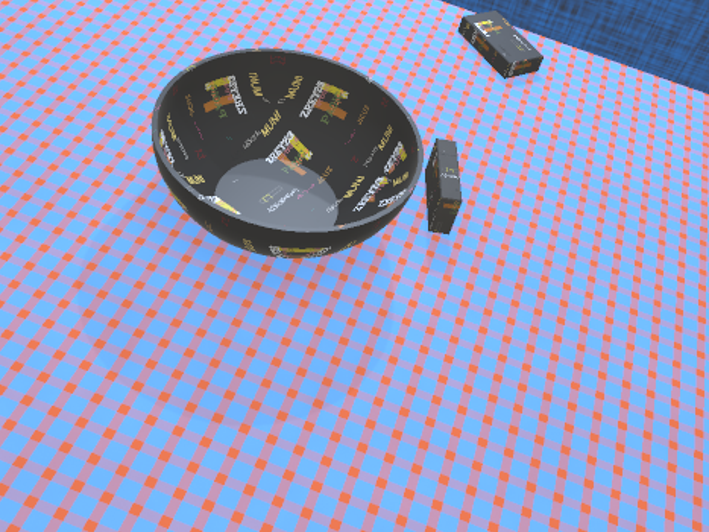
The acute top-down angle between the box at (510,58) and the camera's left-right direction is 59°.
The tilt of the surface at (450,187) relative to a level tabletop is 0°.
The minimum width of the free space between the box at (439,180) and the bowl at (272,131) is 3 centimetres.
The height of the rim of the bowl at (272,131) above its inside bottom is 7 centimetres.
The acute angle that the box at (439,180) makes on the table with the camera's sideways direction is 89°.
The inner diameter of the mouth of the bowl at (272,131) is 17 centimetres.
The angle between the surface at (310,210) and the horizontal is 0°.
